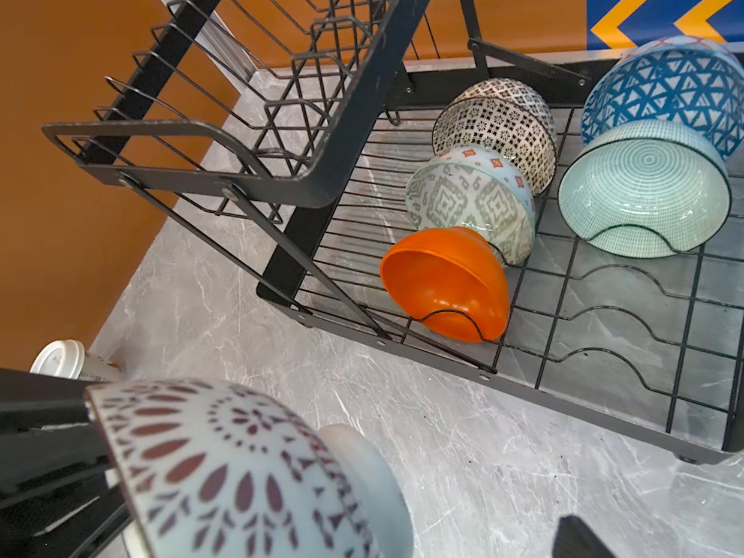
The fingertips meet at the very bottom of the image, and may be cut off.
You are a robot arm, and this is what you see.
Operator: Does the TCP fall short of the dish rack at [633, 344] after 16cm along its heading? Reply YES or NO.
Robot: YES.
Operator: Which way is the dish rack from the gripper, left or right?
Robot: Right.
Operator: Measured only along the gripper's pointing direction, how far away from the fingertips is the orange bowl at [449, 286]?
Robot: 26.2cm.
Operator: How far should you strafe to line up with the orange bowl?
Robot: Right: 3.5cm.
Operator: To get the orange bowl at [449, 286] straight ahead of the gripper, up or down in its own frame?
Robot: Down.
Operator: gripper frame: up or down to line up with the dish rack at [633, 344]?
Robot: Down.
